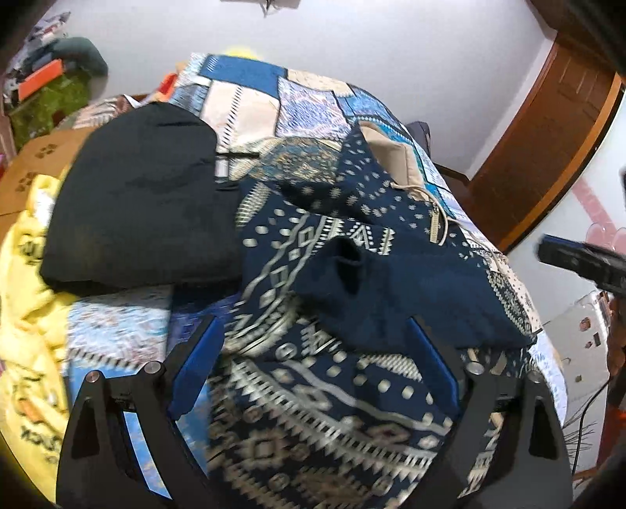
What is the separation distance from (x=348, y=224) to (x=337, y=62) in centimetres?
131.6

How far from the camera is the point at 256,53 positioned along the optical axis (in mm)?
929

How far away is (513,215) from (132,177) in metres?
2.16

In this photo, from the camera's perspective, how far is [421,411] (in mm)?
130

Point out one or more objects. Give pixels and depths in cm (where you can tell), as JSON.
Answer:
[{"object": "yellow printed garment", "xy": [27, 337]}, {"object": "navy patterned hoodie", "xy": [313, 392], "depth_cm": 14.6}, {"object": "folded black garment", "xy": [137, 212], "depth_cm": 17.0}, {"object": "blue patchwork bedspread", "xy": [258, 94], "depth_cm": 44.0}]

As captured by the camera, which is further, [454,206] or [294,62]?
[294,62]

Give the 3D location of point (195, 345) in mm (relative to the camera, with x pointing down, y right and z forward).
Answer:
(36, -46, 81)

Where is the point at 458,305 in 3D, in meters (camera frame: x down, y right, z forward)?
(0.053, 0.147, 0.207)

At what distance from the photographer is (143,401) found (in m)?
0.05

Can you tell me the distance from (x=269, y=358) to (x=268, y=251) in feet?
0.28

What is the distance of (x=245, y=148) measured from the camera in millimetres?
349

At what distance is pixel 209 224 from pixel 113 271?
0.10m

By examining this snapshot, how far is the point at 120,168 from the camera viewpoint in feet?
0.59

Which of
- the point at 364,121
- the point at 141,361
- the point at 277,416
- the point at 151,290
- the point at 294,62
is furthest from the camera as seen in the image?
the point at 294,62

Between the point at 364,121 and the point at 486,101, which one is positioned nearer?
the point at 364,121

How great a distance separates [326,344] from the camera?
169mm

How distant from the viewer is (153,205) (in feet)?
0.60

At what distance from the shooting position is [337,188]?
24.8 centimetres
